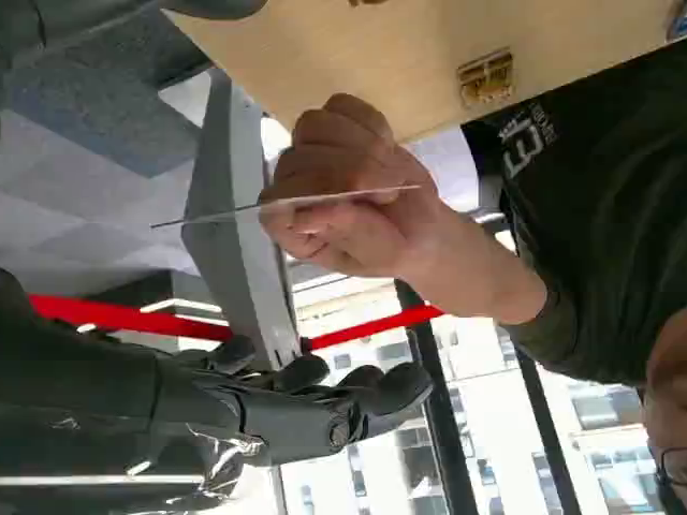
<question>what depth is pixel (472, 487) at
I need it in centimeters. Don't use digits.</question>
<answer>two hundred ninety-five centimetres</answer>
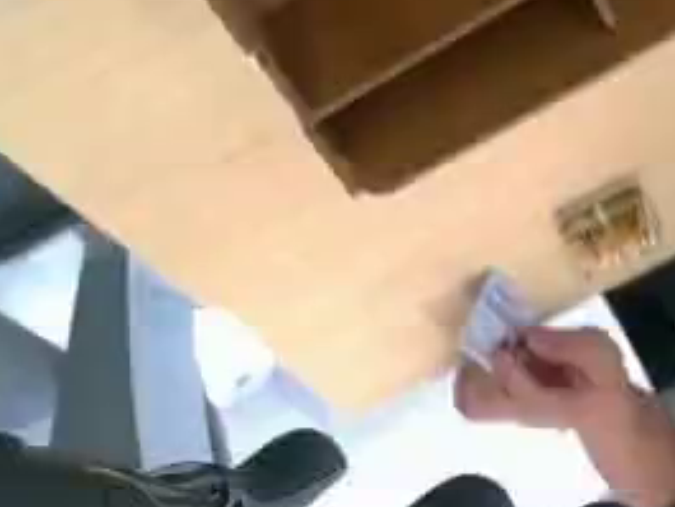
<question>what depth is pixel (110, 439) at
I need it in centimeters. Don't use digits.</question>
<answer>one hundred fifty centimetres</answer>
